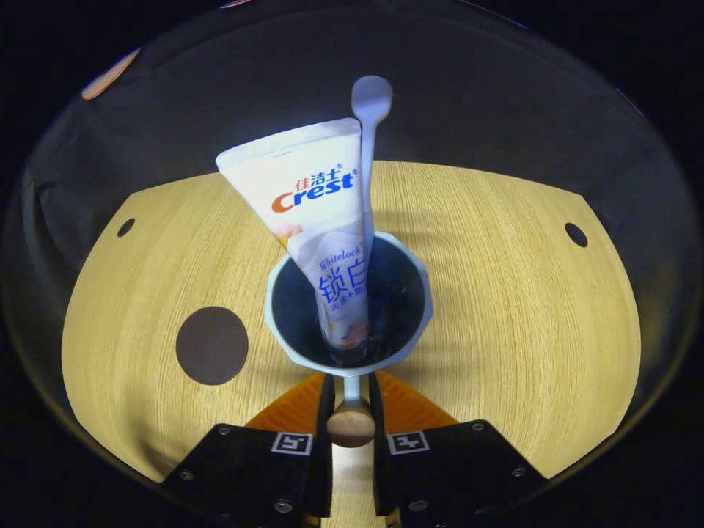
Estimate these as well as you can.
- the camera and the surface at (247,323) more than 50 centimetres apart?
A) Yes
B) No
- B)
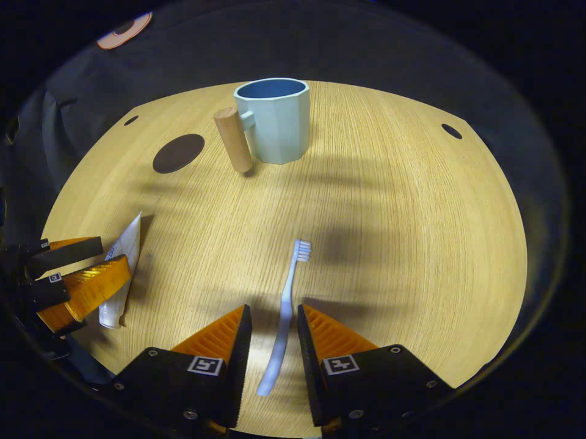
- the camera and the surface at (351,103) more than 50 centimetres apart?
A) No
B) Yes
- A)
